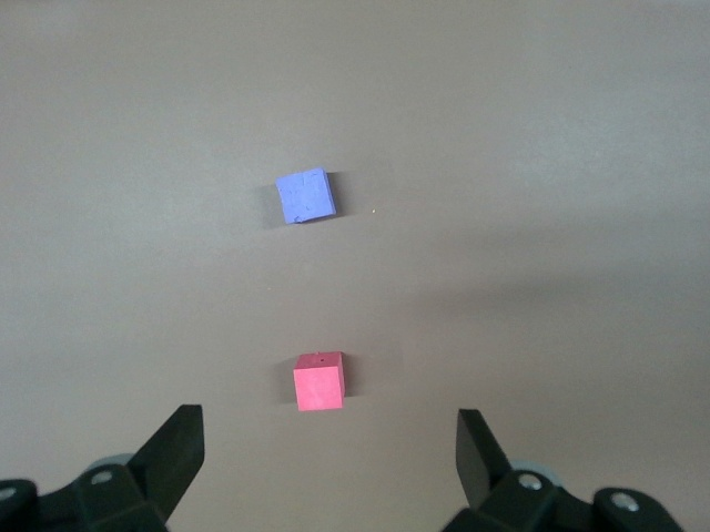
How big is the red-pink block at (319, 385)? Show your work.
Physical size ≈ 7.7 cm
Edges: (317, 352), (321, 409)
Size in pixels = √((321 - 317)² + (409 - 352)²) = 57 px
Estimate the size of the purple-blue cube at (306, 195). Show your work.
Physical size ≈ 6.2 cm
Edges: (282, 201), (330, 190)
Size in pixels = √((330 - 282)² + (201 - 190)²) = 49 px
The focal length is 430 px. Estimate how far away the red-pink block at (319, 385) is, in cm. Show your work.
Distance = focal length · physical size / size in pixels = 430 · 7.7 / 57 = 58.1 cm
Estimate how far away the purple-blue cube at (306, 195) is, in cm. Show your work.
Distance = focal length · physical size / size in pixels = 430 · 6.2 / 49 = 54.4 cm
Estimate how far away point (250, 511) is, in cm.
66.2
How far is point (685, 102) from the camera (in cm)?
56.9
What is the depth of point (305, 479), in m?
0.653
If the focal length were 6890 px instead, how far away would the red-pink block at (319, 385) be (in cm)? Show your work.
Distance = focal length · physical size / size in pixels = 6890 · 7.7 / 57 = 930.8 cm
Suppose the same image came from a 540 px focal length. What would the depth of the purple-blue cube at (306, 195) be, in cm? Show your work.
Distance = focal length · physical size / size in pixels = 540 · 6.2 / 49 = 68.3 cm
